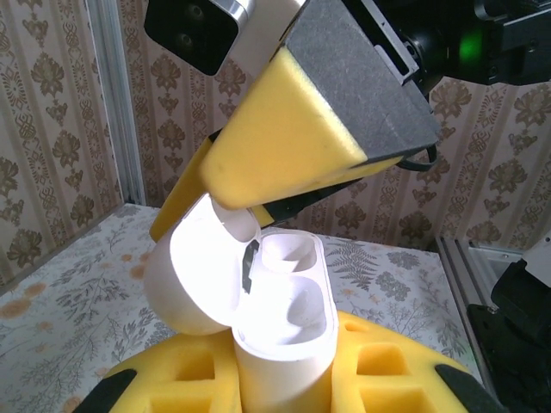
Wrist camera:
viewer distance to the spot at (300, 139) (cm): 8.2
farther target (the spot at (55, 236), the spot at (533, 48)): spot at (55, 236)
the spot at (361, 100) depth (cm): 8.8
